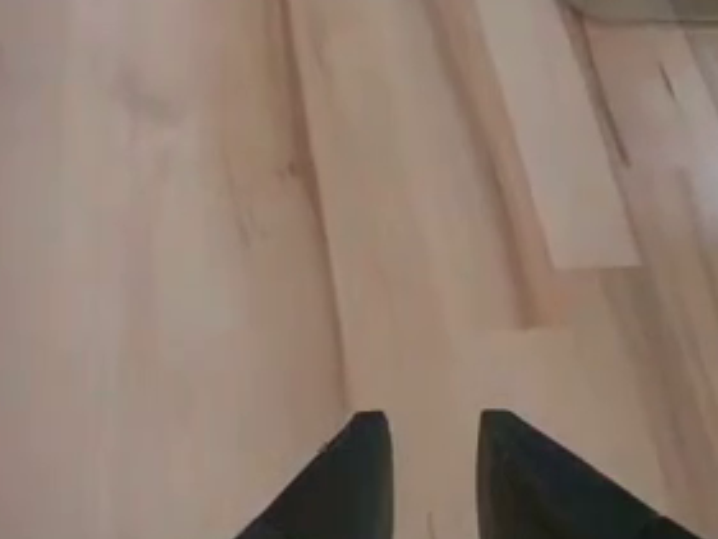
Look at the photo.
[request] How far back is point 686,3 relative to point 44,42, as seen by the camera? Roughly is fine.
[reply] It's 0.10 meters deeper.
[request] How far back is point 203,29 relative to point 614,530, as seen by the camera? Roughly is fine.
[reply] It's 0.29 meters deeper.
[request] How far does the camera sit from point 379,238? Roughly is fine.
[reply] It's 0.33 meters away.
[request] Estimate how far from the lens point 392,404 is. Roughly is fine.
[reply] The depth is 0.29 meters.
[request] Where along the depth axis is point 187,213, counting from the camera? Roughly is fine.
[reply] About 0.31 meters from the camera.
